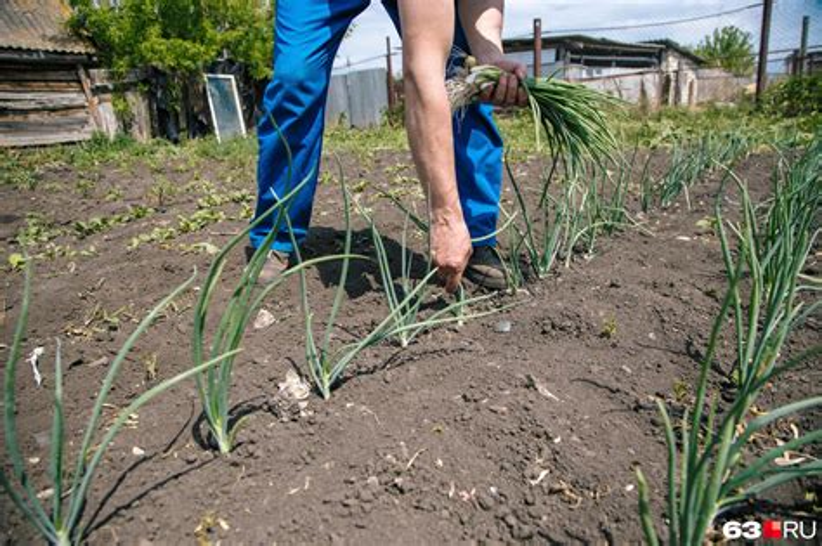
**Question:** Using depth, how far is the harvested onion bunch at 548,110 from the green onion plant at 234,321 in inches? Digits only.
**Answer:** 26.1

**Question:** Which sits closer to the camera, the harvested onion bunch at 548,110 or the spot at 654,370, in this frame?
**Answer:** spot at 654,370

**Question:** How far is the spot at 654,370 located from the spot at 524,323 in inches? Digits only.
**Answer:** 8.4

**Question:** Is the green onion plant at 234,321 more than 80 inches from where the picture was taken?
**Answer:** No.

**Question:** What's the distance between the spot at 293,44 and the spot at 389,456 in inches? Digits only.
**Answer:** 29.8

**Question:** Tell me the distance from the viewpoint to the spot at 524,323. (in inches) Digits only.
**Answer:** 44.2

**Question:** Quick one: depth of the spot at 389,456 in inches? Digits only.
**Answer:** 36.5

